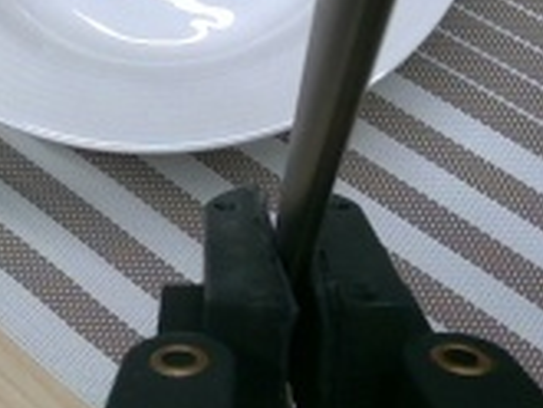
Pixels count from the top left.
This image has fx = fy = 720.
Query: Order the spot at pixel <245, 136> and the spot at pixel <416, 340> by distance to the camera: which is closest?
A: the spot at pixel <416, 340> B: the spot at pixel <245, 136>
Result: A: the spot at pixel <416, 340>
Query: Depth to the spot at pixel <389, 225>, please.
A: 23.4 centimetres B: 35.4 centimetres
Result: A: 23.4 centimetres
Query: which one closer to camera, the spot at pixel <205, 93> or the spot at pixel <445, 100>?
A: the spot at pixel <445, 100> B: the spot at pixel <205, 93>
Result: B: the spot at pixel <205, 93>
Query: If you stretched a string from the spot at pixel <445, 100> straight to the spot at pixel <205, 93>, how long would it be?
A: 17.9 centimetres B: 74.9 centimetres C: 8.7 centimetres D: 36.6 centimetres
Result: C: 8.7 centimetres
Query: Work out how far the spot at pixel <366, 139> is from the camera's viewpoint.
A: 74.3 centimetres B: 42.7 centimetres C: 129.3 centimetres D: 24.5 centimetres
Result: D: 24.5 centimetres
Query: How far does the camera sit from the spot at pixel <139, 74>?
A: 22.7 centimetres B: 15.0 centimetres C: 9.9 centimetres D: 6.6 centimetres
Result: A: 22.7 centimetres
